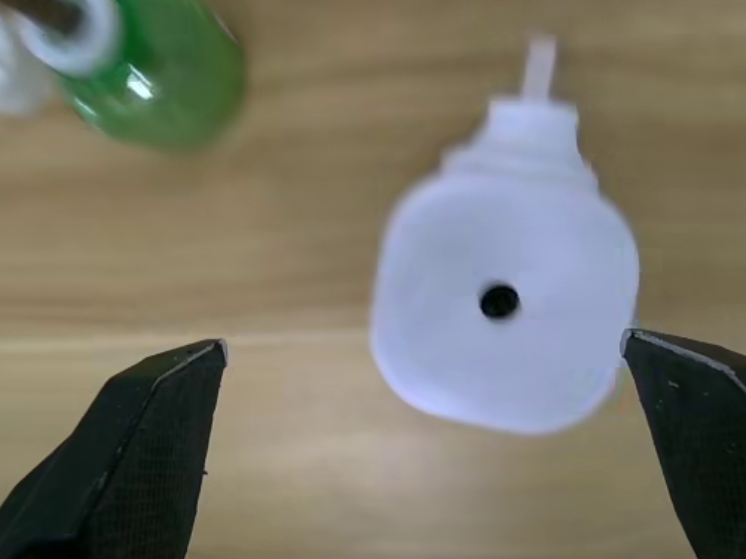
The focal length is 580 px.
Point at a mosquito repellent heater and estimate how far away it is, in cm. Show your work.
Position in the image: (504, 317)
Endpoints: (397, 207), (638, 260)
Apparent span = √((638 − 397)² + (260 − 207)²) = 247 px
Physical span ≈ 5.4 cm
Depth = focal length × physical span ÷ apparent span = 580 × 5.4 ÷ 247 = 12.7 cm
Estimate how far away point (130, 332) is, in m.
0.181
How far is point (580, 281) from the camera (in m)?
0.127
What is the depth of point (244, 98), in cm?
16.7
